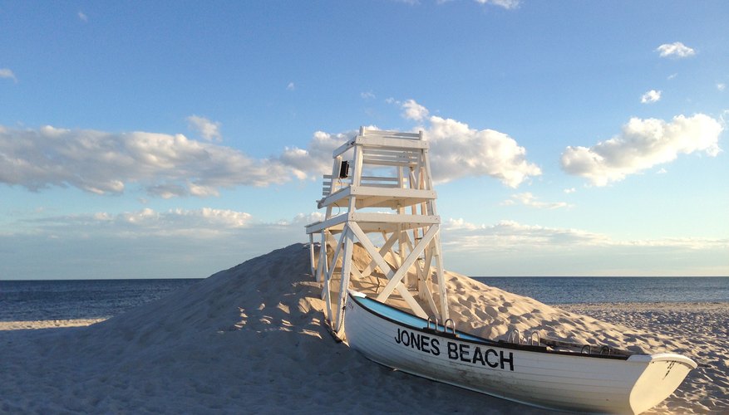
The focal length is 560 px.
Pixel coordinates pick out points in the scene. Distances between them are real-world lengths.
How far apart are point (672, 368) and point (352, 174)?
6.53m

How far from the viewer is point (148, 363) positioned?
10.1m

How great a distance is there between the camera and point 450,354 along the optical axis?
8352mm

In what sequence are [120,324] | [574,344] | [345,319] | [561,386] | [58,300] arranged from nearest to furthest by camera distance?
[561,386] < [574,344] < [345,319] < [120,324] < [58,300]

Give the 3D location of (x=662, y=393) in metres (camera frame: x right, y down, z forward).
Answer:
(4.00, 2.51, 7.47)

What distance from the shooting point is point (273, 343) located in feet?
34.1

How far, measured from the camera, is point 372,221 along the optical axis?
438 inches

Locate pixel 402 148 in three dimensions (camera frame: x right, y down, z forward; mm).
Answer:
(817, -1253, 11867)

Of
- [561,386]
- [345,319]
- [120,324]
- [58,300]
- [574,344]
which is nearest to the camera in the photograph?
[561,386]

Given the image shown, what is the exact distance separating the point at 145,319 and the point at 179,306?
86cm

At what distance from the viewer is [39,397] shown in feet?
27.7

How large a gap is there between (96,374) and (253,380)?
9.98 feet

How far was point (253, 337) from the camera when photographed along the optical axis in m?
10.6

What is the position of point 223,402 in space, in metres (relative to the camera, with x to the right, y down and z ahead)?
(-2.13, 2.95, 8.37)

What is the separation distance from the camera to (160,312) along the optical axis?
540 inches

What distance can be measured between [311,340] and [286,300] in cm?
192

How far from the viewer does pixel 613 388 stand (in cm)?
711

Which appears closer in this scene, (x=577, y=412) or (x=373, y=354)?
(x=577, y=412)

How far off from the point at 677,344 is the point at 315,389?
9637 millimetres

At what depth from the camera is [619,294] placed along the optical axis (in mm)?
58750

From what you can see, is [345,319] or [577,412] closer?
[577,412]

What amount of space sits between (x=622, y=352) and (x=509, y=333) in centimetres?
393

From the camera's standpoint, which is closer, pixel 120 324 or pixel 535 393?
pixel 535 393
